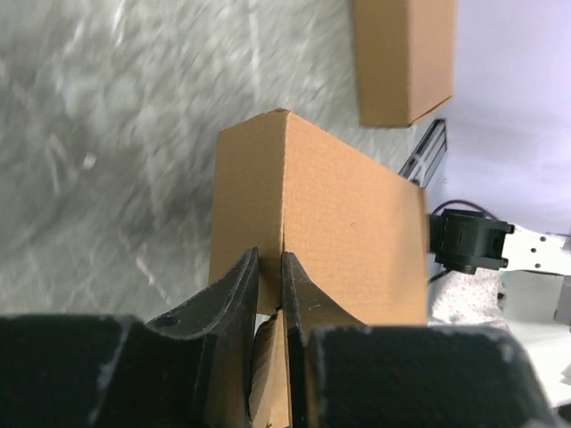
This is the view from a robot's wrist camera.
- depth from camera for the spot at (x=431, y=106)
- Around 440 mm.
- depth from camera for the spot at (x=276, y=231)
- Around 147 mm.
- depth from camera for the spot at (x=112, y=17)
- Around 187 mm.
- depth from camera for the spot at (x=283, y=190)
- Around 151 mm.
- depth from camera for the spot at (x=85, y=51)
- Around 179 mm.
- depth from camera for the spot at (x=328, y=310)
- Around 83 mm.
